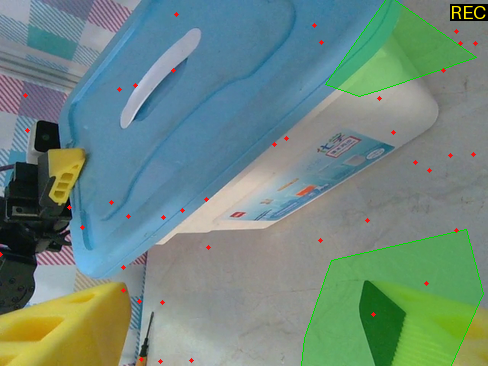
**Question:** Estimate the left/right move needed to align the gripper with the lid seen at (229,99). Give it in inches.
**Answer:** 0.4 left

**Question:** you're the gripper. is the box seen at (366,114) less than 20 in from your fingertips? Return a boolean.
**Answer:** True

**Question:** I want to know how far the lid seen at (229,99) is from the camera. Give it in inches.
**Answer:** 7.9

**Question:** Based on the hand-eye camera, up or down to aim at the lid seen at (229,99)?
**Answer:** up

